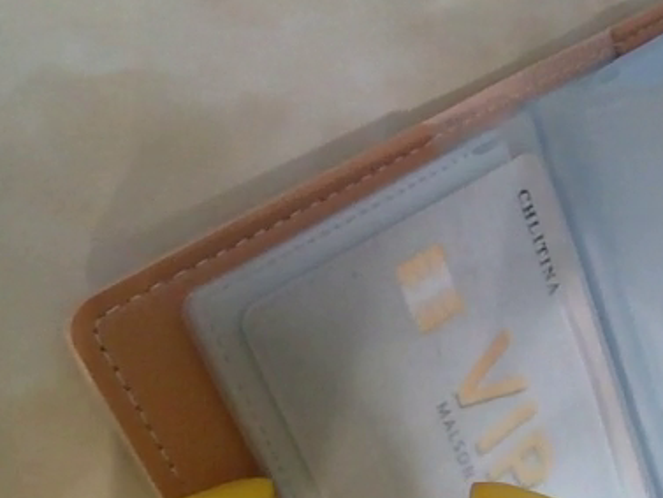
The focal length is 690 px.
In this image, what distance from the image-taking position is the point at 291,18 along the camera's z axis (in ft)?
0.33

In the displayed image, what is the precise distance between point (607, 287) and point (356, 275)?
49 millimetres

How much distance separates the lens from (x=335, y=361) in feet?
0.32

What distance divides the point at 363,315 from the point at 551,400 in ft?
0.13

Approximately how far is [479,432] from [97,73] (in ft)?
0.25

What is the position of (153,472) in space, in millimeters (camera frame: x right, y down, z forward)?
(-23, 30, 92)

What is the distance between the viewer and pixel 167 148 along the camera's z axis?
93mm

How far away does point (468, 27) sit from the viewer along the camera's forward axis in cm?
11.2

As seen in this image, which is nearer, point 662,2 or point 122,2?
point 122,2

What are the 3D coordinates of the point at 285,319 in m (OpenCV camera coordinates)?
(-0.006, 0.010, 0.095)

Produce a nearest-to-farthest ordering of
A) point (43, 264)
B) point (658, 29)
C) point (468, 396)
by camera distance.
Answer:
point (43, 264) → point (468, 396) → point (658, 29)

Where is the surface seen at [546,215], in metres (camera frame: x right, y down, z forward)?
(0.036, -0.006, 0.114)

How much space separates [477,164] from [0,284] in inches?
2.75

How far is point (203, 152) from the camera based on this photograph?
95 mm

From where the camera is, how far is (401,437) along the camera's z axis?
0.10 metres

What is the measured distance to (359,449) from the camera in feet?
0.33

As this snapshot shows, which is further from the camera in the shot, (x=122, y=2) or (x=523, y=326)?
(x=523, y=326)

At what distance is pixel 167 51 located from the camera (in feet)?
0.30

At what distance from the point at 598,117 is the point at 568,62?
0.049ft

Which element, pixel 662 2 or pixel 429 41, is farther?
pixel 662 2

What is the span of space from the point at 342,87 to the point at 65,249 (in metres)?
0.04

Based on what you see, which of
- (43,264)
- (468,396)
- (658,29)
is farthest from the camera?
(658,29)

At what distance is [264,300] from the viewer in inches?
3.71
